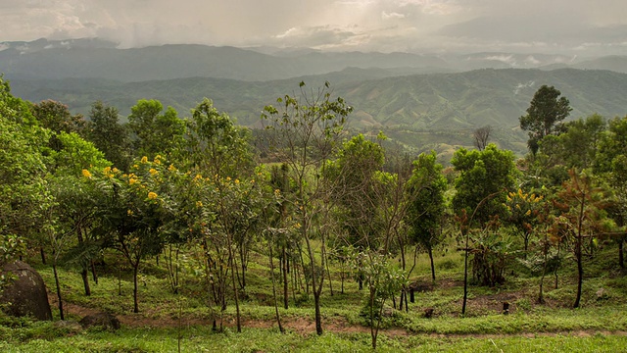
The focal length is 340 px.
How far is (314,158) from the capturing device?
15.2 m

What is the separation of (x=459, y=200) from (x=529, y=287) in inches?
286

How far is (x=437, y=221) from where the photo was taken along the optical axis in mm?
22688

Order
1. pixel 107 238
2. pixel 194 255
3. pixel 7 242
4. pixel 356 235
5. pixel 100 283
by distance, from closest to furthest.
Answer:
pixel 7 242
pixel 194 255
pixel 107 238
pixel 100 283
pixel 356 235

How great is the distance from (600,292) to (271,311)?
16.1 metres

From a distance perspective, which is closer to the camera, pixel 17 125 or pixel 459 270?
pixel 17 125

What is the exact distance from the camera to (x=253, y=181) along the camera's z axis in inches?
575

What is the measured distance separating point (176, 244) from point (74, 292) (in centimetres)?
712

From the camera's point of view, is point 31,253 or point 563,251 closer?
point 31,253

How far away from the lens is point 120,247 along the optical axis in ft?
48.5

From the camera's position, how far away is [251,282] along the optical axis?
23.5m

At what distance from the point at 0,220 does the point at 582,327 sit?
2103 cm

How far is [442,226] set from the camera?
29.5m

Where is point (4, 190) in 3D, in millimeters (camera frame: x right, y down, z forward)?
(-9612, 442, 10523)

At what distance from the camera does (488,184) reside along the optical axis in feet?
79.4

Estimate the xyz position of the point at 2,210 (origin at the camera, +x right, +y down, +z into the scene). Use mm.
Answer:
(-9924, 1078, 10797)

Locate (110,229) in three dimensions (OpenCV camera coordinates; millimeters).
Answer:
(-8274, 2173, 13773)

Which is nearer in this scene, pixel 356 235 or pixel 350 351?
pixel 350 351

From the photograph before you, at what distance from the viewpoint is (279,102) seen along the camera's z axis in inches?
457

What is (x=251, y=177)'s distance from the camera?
16.0 m

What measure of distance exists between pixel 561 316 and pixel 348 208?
11.7 m

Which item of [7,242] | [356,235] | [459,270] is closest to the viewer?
[7,242]

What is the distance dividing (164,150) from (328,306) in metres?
24.5
